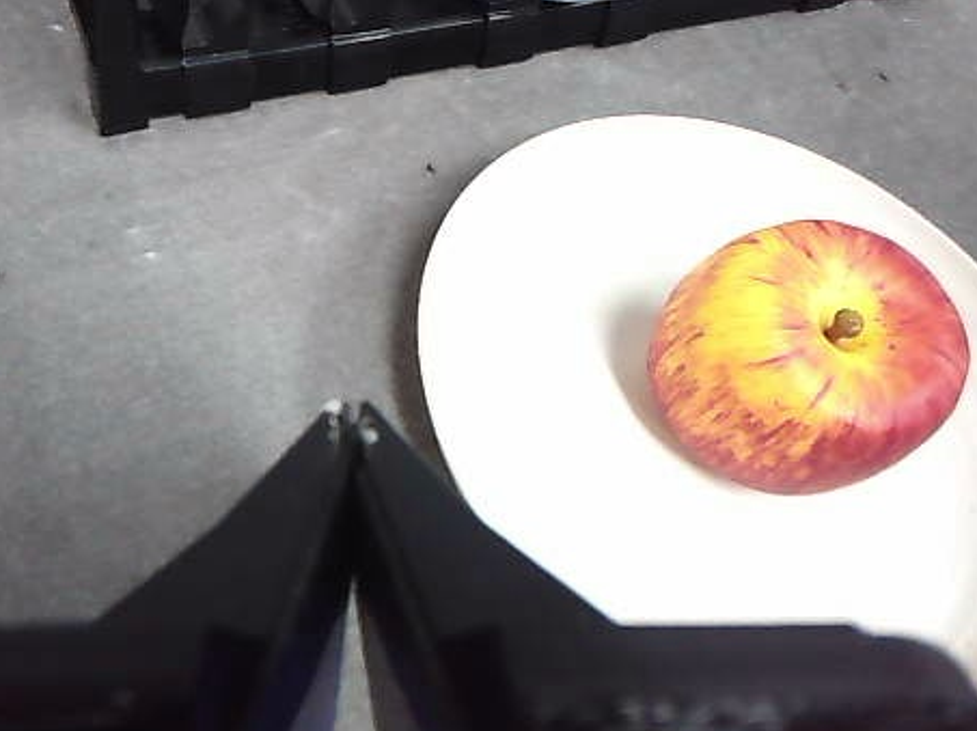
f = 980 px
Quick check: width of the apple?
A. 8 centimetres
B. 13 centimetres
A. 8 centimetres
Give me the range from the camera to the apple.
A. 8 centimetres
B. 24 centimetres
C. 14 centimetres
B. 24 centimetres
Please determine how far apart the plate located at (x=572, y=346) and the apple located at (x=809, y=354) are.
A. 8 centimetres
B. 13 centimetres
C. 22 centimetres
A. 8 centimetres
